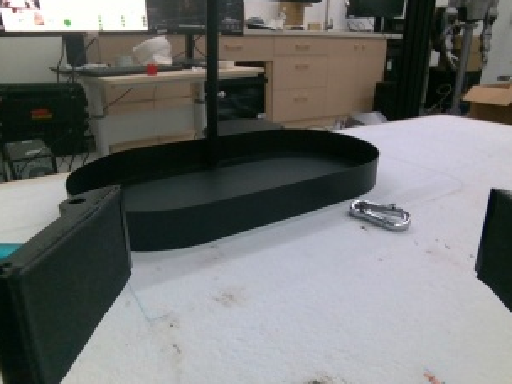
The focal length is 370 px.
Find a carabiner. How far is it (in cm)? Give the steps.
Position in the image: (381, 214)
Edge pixels: (349, 208), (410, 221)
Apparent span = sqrt((410 - 349)**2 + (221 - 208)**2) = 62 px
Physical span ~ 4.7 cm
Depth = focal length * physical span / apparent span = 370 * 4.7 / 62 = 28.0 cm
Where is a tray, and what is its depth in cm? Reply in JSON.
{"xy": [258, 202], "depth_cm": 27.0}
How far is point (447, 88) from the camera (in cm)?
345.5
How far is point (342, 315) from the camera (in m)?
0.190
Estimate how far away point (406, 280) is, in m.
0.219
